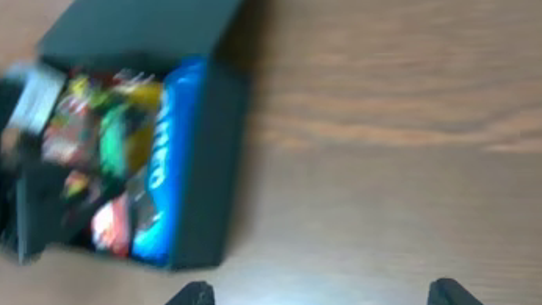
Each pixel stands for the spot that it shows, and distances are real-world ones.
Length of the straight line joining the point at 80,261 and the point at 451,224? 14.9 in
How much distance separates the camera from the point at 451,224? 16.0 in
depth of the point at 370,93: 17.8 in
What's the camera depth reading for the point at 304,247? 17.9 in
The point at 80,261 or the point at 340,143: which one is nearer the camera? the point at 340,143
